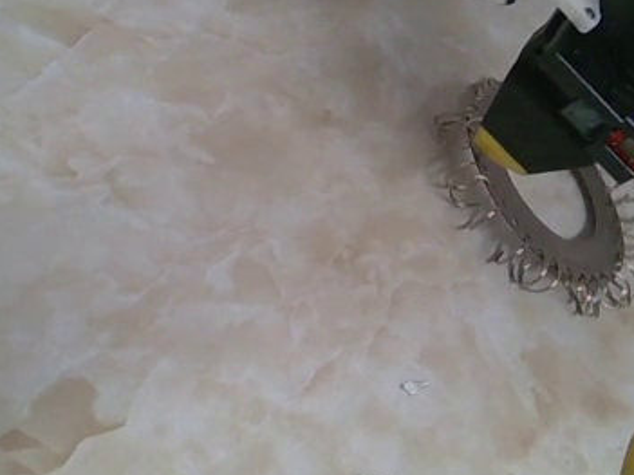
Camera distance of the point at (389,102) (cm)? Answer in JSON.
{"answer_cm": 42.9}
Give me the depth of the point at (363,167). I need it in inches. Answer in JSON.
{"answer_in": 15.5}
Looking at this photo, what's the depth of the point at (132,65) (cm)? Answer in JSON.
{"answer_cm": 34.9}
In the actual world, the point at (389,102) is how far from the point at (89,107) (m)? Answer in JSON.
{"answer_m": 0.184}
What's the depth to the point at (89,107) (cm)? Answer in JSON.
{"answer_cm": 32.6}
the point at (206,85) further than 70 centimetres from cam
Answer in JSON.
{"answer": false}
